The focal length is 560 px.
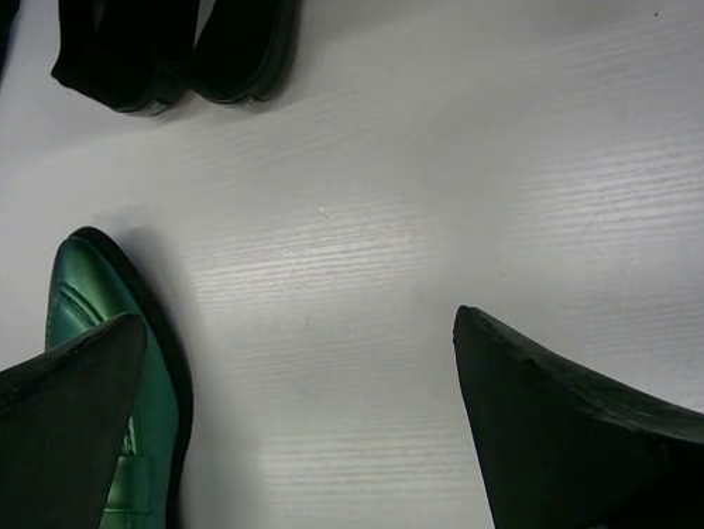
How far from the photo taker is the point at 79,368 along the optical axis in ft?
0.349

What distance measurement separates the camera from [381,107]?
1.058 feet

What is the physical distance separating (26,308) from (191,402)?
158 millimetres

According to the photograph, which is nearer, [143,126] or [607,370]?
[607,370]

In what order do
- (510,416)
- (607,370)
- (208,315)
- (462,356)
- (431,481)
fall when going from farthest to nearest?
(208,315) > (431,481) > (607,370) > (462,356) > (510,416)

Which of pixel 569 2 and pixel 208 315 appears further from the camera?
pixel 208 315

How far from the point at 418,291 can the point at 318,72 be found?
5.67 inches

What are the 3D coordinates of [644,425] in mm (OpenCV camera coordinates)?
(38, 21, 76)

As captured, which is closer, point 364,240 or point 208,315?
point 364,240

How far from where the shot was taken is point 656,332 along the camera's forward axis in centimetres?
28.2

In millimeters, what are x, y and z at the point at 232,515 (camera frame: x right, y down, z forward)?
(-76, 160, 353)

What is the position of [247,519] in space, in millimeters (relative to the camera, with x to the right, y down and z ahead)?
(-66, 160, 349)

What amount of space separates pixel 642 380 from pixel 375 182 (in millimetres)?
171

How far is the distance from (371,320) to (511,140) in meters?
0.126

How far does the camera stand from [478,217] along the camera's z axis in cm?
30.7

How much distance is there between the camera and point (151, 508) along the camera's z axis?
311mm

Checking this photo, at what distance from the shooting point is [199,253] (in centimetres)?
35.9

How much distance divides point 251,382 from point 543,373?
27.2 cm

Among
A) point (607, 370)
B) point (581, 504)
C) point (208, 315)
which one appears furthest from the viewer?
point (208, 315)

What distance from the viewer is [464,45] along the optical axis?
0.309 meters

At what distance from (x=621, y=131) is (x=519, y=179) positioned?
5.3cm

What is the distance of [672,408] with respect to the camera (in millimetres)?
85

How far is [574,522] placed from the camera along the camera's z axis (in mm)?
84
